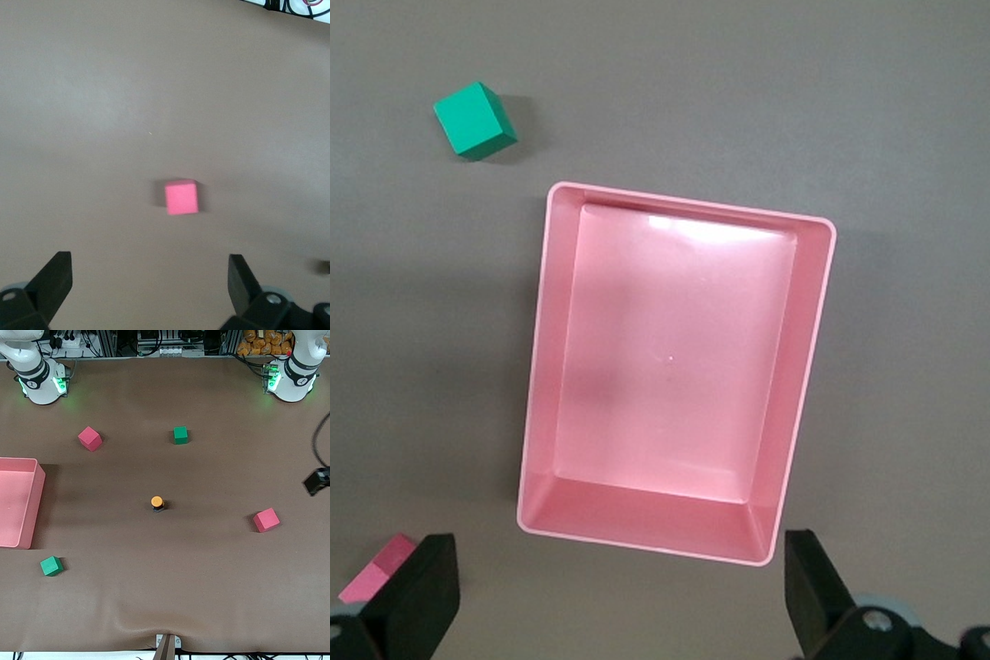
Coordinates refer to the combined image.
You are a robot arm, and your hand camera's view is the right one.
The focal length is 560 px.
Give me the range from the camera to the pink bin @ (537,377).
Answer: The z-distance from the camera to the pink bin @ (537,377) is 0.506 m.
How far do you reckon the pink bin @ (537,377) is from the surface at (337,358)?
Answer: The direct distance between the pink bin @ (537,377) and the surface at (337,358) works out to 0.259 m.
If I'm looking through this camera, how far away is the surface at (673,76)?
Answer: From where the picture was taken, the surface at (673,76) is about 0.539 m away.
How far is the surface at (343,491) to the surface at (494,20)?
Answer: The surface at (343,491) and the surface at (494,20) are 0.532 m apart.
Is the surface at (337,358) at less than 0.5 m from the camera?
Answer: no
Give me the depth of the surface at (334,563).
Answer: The z-distance from the camera to the surface at (334,563) is 0.645 m.
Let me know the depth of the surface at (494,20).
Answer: The camera sees the surface at (494,20) at a depth of 0.537 m.
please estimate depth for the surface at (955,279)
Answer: The camera sees the surface at (955,279) at a depth of 0.561 m.
